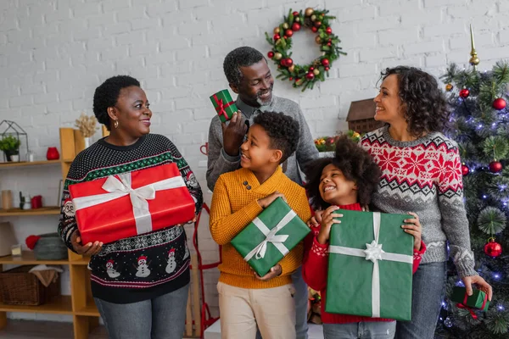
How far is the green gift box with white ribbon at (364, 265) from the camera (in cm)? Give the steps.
Endpoints: (370, 211), (371, 318)
Real size ≈ 32.8 cm
Apparent size = √((371 − 370)² + (318 − 211)²) = 107 px
Focal length ≈ 440 px
Distance = focal length × real size ÷ apparent size = 440 × 32.8 ÷ 107 = 134.9 cm
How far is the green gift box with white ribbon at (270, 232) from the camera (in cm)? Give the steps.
Endpoints: (244, 260), (296, 213)
Real size ≈ 23.0 cm
Apparent size = √((296 − 244)² + (260 − 213)²) = 70 px
Distance = focal length × real size ÷ apparent size = 440 × 23.0 ÷ 70 = 144.6 cm
